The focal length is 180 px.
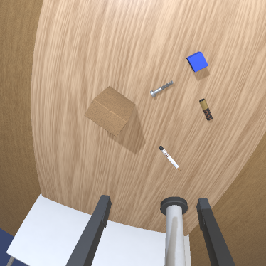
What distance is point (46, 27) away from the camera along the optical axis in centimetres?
33.0

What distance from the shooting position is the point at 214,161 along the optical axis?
0.430 metres

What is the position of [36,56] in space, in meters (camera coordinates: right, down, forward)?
(-0.245, -0.190, 0.366)

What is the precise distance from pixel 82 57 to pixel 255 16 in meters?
0.389

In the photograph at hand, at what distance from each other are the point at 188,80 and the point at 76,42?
259 millimetres

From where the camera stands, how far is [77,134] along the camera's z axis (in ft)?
1.489

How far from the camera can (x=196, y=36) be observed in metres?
0.298

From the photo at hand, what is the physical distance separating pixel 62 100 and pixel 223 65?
38.3 cm

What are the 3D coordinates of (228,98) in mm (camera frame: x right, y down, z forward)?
(210, -78, 346)

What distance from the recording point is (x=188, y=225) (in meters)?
0.583

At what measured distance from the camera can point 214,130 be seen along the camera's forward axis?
0.388 metres

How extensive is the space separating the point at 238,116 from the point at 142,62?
25.2 cm

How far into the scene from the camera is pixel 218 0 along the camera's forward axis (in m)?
0.250

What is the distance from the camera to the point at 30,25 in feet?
3.270

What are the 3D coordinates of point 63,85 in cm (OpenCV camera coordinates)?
(-17.0, -11.3, 39.5)

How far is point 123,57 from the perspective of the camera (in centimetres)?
34.4
